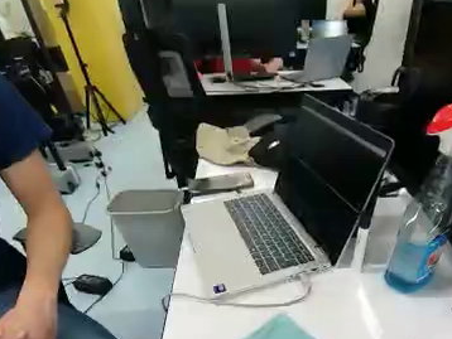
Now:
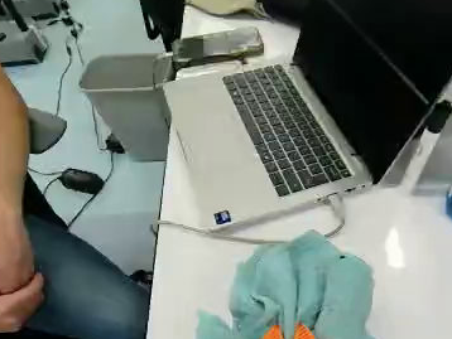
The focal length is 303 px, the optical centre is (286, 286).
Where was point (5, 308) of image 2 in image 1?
out of view
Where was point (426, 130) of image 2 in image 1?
[359, 228]
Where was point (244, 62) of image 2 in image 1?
[239, 192]
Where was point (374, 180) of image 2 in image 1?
[332, 263]
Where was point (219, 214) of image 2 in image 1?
[217, 287]
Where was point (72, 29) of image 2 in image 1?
[102, 170]
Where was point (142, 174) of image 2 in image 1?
[148, 277]
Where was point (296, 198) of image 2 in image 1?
[274, 275]
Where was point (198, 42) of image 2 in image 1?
[207, 180]
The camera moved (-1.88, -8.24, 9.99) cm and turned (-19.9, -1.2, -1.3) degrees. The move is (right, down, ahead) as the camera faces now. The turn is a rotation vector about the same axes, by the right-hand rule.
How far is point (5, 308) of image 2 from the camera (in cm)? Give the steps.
In image 1: out of view, so can't triangulate
Depth by eye ≈ 46.5 cm
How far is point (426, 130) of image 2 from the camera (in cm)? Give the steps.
In image 1: (359, 228)
Lens distortion: small
Corrected for the turn = (359, 228) rotated by (19.9, 1.2, 1.3) degrees = (380, 107)
Shift in x = 380 − 426 = -46 px
Pixels from centre = 380 − 286 = 94 px
Depth = (focal length × move right − pixels from centre × move ahead) / shift = (303 × (-1.88) − 94 × 9.99) / (-46) = (-569.64 − 939.06) / (-46) = -1508.7 / (-46) = 32.8 cm
